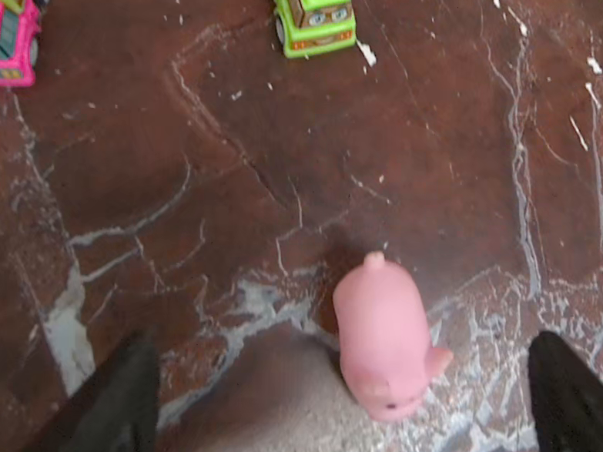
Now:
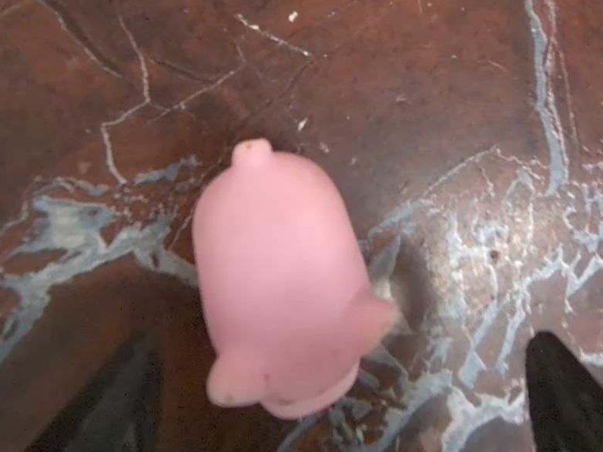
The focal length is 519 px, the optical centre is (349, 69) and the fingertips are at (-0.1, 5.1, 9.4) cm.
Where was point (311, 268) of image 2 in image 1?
[407, 327]
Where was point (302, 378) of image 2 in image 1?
[399, 396]
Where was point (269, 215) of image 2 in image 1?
[387, 293]
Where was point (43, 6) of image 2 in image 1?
[248, 167]
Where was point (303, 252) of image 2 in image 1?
[402, 316]
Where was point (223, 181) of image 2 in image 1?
[359, 273]
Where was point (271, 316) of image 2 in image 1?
[387, 353]
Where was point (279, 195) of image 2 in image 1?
[391, 283]
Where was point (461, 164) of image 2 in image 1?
[477, 275]
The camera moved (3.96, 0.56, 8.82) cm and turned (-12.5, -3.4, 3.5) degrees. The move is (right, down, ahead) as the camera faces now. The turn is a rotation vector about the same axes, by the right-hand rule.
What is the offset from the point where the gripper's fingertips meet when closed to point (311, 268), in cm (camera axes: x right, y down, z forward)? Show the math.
Match in image 1: (407, 327)
Lens distortion: small
Without the rotation = (407, 327) rotated by (12.5, 3.4, -3.5) degrees = (444, 195)
Parallax in x = 444 − 311 = 133 px
Pixels from centre = 444 − 349 = 95 px
Depth = (focal length × move right − pixels from centre × move ahead) / parallax = (519 × 3.96 − 95 × 8.82) / 133 = (2055.24 − 837.9) / 133 = 1217.34 / 133 = 9.2 cm
Right of the camera ≈ -0.7 cm
Down from the camera ≈ 3.3 cm
Offset = (right, down, depth) − fingertips = (-0.7, 3.3, 9.2) − (-0.1, 5.1, 9.4) = (-0.6, -1.8, -0.2) cm
Would the fingertips close on that exact spot? maybe
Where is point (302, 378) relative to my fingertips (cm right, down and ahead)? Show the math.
Match in image 1: (399, 396)
Lens distortion: small
Without the rotation = (399, 396) rotated by (12.5, 3.4, -3.5) degrees = (439, 253)
Parallax in x = 439 − 302 = 137 px
Pixels from centre = 439 − 349 = 90 px
Depth = (focal length × move right − pixels from centre × move ahead) / parallax = (519 × 3.96 − 90 × 8.82) / 137 = (2055.24 − 793.8) / 137 = 1261.44 / 137 = 9.2 cm
Right of the camera ≈ -0.8 cm
Down from the camera ≈ 5.2 cm
Offset = (right, down, depth) − fingertips = (-0.8, 5.2, 9.2) − (-0.1, 5.1, 9.4) = (-0.7, 0.1, -0.2) cm
Would the fingertips close on that exact spot? yes
